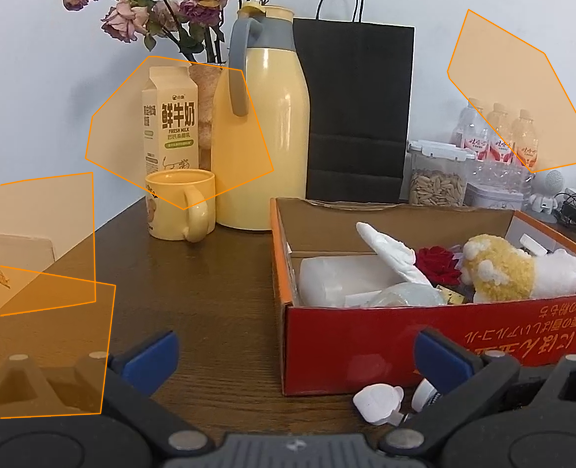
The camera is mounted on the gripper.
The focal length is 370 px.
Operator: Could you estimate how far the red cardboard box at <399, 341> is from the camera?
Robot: Roughly 21.0 cm.
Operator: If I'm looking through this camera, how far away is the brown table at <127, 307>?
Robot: Roughly 31.5 cm.
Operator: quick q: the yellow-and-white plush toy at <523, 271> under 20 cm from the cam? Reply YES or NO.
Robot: NO.
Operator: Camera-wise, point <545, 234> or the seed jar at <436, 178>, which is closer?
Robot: Point <545, 234>.
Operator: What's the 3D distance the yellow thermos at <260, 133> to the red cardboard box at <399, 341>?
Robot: Roughly 33.4 cm.
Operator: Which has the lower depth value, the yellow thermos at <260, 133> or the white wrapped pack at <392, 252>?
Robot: The white wrapped pack.
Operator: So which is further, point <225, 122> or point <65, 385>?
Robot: Point <225, 122>.
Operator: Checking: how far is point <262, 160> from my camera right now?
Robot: Roughly 47.5 cm.
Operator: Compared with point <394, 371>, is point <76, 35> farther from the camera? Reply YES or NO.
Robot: YES.
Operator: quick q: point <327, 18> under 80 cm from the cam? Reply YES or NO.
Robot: YES.
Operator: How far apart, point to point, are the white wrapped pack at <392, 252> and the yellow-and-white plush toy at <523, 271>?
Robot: Roughly 11.5 cm.
